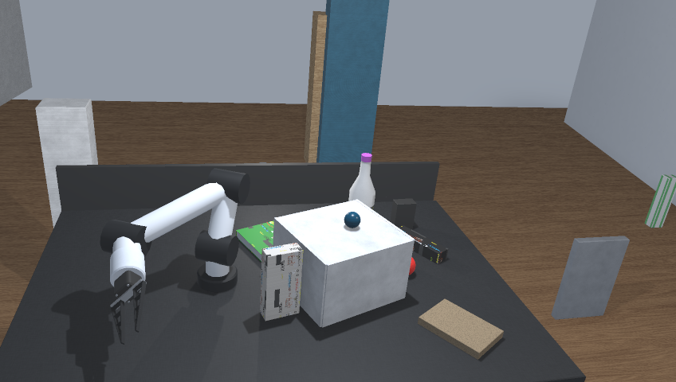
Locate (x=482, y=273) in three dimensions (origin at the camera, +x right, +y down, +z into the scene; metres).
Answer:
(0.423, 0.241, 1.630)

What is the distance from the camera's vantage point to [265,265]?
129.3 centimetres

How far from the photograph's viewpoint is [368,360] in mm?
1256

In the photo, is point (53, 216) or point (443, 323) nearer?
point (443, 323)

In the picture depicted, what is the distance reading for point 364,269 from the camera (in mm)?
1349

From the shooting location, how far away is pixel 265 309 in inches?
52.59

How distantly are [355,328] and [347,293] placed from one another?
89 millimetres

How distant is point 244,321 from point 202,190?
0.338 meters

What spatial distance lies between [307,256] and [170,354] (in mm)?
373

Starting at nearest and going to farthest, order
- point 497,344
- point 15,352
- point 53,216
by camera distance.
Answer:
point 15,352 → point 497,344 → point 53,216

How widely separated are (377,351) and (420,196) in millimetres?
901

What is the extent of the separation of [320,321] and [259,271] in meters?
0.281

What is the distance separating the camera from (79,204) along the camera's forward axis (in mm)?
1805

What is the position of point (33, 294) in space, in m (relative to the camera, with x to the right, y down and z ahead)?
(-0.749, 0.254, 1.371)

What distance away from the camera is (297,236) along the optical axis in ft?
4.519

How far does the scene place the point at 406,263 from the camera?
1.431 metres

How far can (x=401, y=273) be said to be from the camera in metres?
1.436

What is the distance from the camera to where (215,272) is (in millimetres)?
1435

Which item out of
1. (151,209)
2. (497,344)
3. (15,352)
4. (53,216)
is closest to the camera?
(15,352)

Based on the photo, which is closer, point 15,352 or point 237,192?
point 15,352

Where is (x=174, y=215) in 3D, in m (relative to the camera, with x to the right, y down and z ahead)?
(-0.394, 0.058, 1.341)

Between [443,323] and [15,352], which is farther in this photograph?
[443,323]

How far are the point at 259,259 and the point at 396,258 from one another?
41.9 cm
